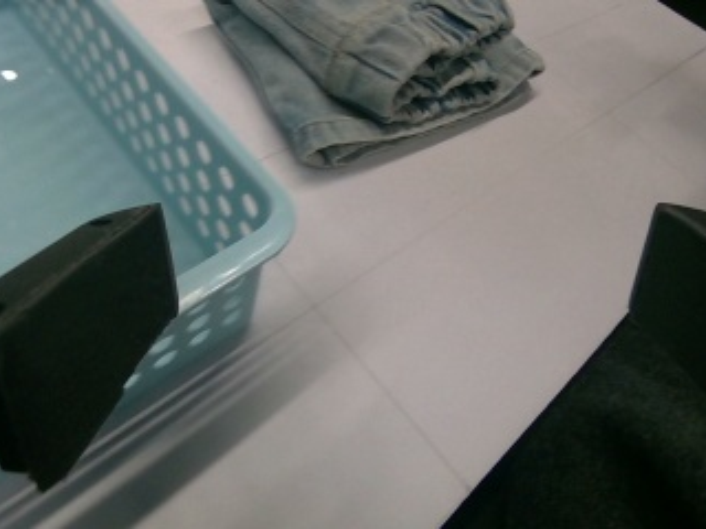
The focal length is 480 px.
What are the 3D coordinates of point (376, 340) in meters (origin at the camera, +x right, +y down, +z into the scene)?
(0.011, 0.037, 0.230)

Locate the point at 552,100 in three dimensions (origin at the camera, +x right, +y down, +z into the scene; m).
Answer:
(0.158, -0.130, 0.372)

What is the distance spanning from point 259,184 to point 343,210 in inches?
4.33

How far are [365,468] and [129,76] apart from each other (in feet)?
0.628

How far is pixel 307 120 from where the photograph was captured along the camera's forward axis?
272 mm

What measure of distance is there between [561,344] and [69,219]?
25.4cm

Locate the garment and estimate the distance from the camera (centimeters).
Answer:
[387, 67], 26.7 centimeters

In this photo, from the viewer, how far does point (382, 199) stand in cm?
27.9

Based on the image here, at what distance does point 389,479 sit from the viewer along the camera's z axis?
198 mm

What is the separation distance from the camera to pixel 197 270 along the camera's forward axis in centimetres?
14.1

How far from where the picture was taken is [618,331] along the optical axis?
10.40 inches

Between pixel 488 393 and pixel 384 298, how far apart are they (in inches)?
2.68

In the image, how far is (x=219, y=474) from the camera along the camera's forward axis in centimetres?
18.7

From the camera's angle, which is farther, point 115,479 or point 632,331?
point 632,331

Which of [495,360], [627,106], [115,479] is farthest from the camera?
[627,106]

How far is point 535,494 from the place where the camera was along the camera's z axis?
205 mm

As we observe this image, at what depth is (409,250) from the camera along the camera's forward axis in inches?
10.38

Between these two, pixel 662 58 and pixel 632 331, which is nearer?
pixel 632 331
